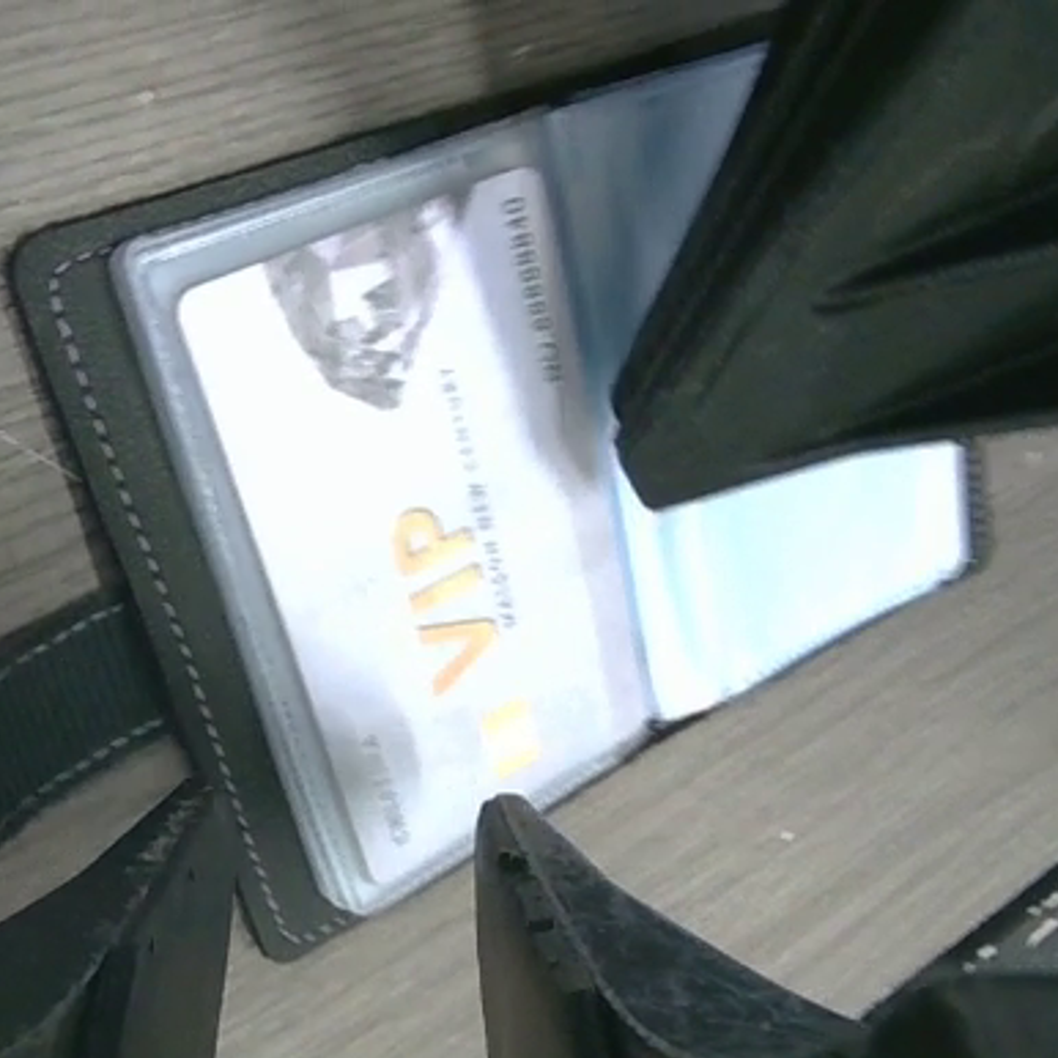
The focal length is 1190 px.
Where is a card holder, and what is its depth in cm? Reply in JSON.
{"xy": [330, 330], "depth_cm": 14.6}
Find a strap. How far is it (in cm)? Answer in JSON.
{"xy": [47, 711], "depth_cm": 14.4}
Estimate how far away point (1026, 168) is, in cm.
12.1
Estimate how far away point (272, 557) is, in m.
0.15
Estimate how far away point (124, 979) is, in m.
0.09
